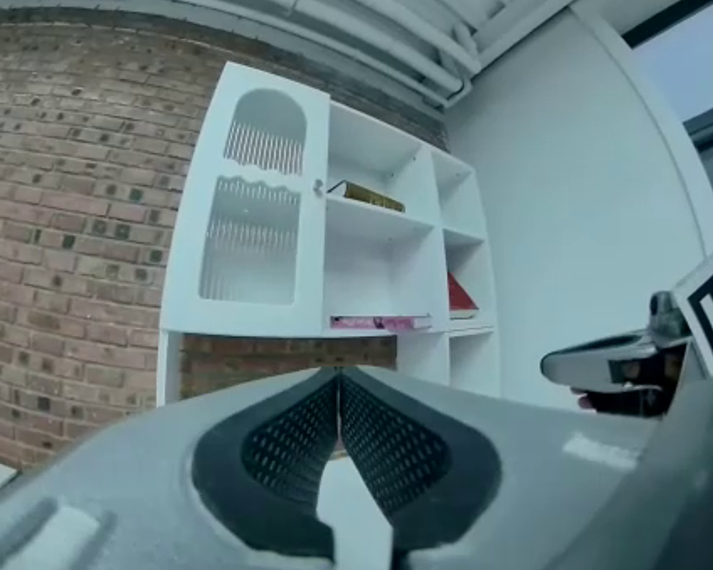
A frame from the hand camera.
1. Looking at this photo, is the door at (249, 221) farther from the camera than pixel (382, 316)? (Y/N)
N.
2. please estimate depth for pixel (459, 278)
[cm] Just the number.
100.3
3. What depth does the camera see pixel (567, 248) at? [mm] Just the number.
928
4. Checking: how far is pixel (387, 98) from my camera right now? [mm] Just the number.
1220
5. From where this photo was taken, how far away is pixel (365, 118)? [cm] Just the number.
68.7
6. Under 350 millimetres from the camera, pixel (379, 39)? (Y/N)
N.
